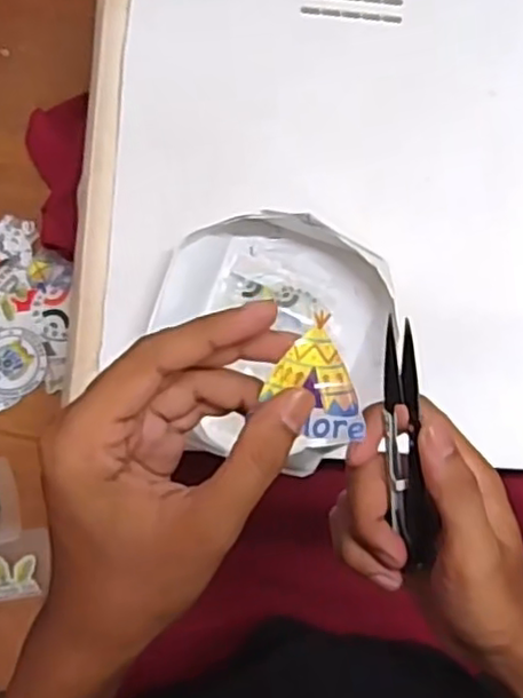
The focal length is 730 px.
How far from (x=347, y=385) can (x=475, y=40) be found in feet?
1.44

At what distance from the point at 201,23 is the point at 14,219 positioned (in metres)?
0.29

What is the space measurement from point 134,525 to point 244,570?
1.535 ft

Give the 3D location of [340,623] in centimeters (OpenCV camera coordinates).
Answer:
(7.7, 26.7, 69.3)

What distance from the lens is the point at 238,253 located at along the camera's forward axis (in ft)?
1.90

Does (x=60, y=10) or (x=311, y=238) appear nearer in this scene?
(x=311, y=238)

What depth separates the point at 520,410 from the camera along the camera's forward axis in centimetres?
56.4

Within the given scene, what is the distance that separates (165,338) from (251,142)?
37.6 cm

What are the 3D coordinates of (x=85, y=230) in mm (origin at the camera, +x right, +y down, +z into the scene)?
(-136, -91, 601)

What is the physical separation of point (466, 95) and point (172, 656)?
1.876ft

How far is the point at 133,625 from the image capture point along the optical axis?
10.97 inches

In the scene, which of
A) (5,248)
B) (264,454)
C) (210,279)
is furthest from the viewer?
(5,248)

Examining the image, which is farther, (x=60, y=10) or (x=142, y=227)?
(x=60, y=10)

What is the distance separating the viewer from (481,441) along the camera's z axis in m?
0.56

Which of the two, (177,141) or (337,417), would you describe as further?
(177,141)

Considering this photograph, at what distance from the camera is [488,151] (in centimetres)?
59.6

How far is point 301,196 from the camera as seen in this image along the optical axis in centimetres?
60.0

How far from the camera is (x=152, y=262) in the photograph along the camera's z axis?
1.942 feet

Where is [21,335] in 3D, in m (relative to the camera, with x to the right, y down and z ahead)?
(-0.230, -0.011, 0.740)

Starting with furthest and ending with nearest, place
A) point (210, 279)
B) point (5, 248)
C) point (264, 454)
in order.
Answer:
point (5, 248) > point (210, 279) > point (264, 454)

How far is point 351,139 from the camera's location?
1.982 feet

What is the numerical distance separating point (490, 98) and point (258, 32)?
197mm

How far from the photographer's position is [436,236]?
23.33 inches
